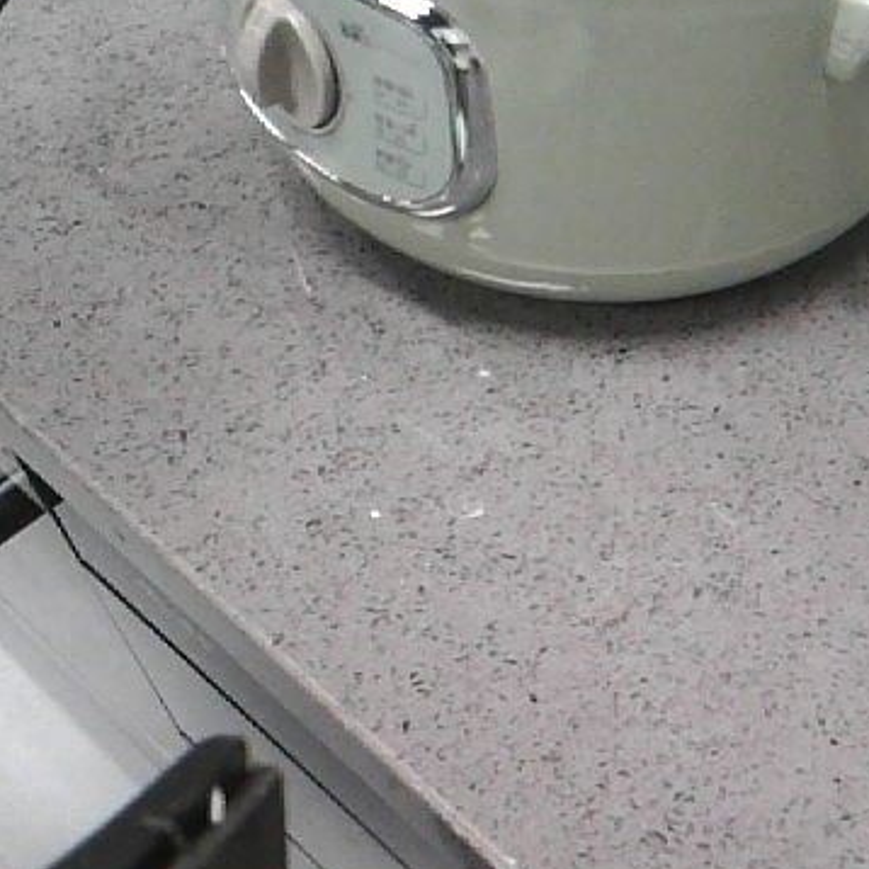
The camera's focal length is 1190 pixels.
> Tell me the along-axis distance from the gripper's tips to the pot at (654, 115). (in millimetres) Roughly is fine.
239 millimetres.
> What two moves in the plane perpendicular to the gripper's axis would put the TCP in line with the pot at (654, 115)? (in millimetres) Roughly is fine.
18 millimetres to the right, then 51 millimetres up.
